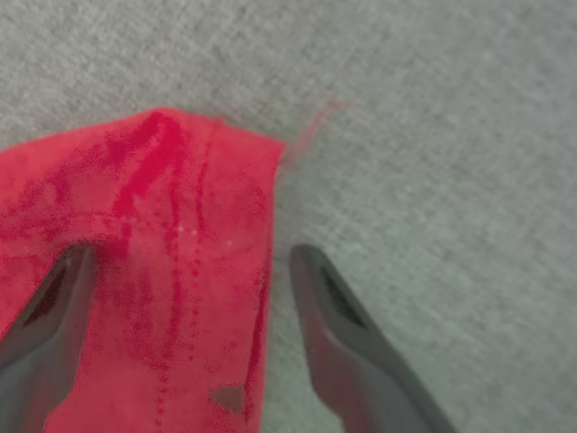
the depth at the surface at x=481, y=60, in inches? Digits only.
4.4
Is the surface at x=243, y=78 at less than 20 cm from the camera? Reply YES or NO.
YES
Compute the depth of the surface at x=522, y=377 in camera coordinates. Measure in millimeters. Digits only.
123
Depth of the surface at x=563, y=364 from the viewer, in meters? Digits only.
0.125
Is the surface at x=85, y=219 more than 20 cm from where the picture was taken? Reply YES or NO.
NO
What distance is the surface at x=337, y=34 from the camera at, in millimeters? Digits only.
104
